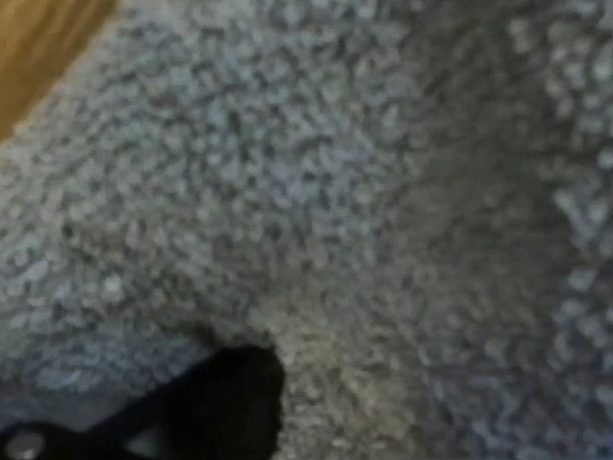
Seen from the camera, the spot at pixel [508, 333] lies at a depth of 11.9 centimetres.
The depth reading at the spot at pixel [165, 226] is 11.5 centimetres.
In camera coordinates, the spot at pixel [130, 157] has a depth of 10.9 centimetres.
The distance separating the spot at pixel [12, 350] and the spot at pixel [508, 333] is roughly 7.8 centimetres.
